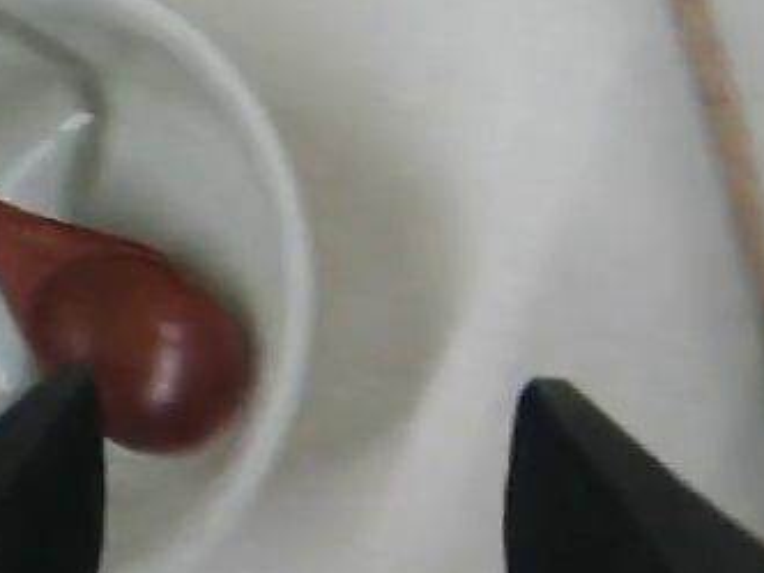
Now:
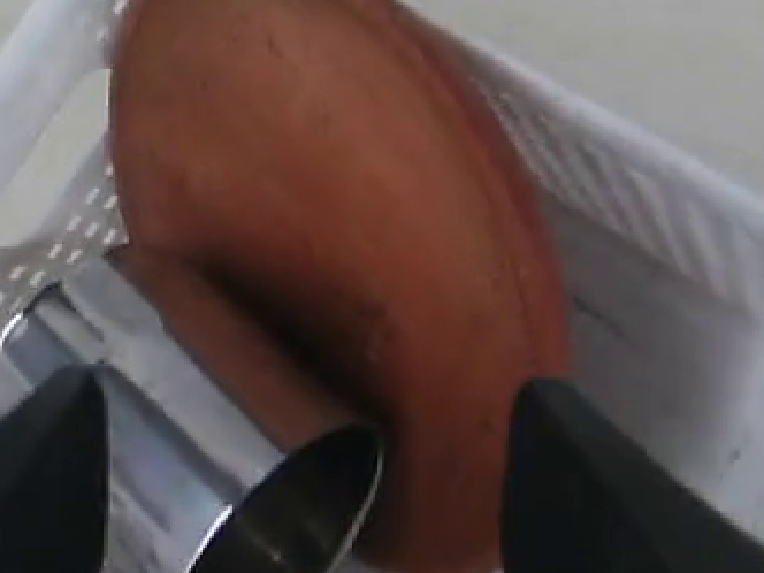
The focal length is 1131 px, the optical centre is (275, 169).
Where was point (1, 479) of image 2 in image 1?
on the gripper
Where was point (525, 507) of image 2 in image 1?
on the gripper
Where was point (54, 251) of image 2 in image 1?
out of view
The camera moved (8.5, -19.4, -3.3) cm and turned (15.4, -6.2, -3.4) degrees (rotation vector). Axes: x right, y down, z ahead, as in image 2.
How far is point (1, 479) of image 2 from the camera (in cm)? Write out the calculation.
Match in image 1: it moves with the camera, so can't triangulate
Depth by eye ≈ 9.0 cm
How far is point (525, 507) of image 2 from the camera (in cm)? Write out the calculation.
Match in image 1: it moves with the camera, so can't triangulate
Depth by eye ≈ 10.9 cm
